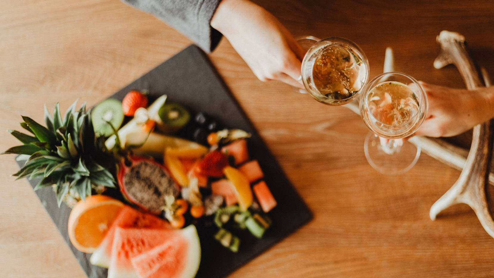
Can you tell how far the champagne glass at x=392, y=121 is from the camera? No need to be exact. Approximately 40 centimeters.
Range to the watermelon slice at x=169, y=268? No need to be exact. Its depth is about 51 centimeters.
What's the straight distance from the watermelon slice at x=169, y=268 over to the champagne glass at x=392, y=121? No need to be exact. I'd say 35 centimeters.
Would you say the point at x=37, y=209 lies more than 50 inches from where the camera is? nope
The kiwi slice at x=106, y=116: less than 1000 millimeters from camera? yep
